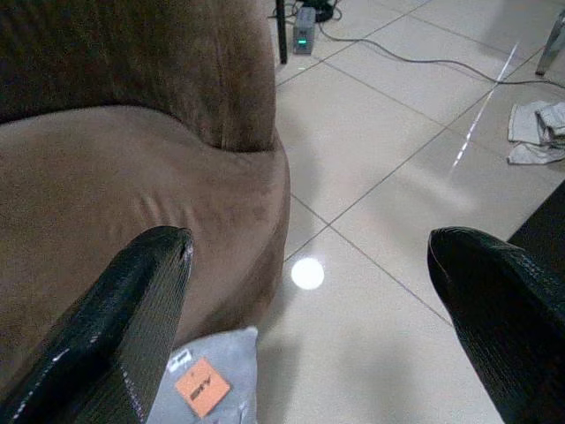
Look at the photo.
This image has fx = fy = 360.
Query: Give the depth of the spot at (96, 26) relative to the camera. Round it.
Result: approximately 58cm
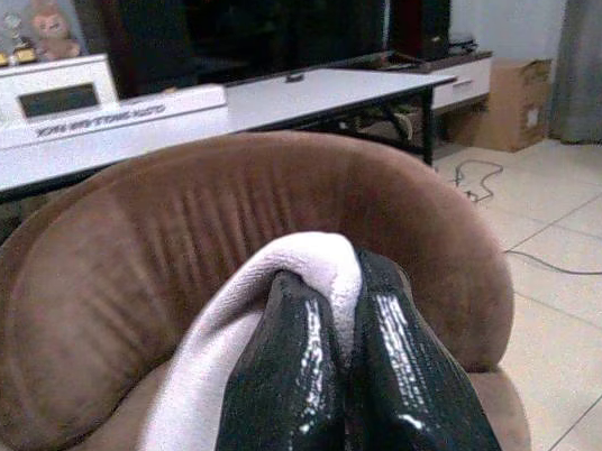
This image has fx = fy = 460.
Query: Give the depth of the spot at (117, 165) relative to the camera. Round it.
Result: approximately 88cm
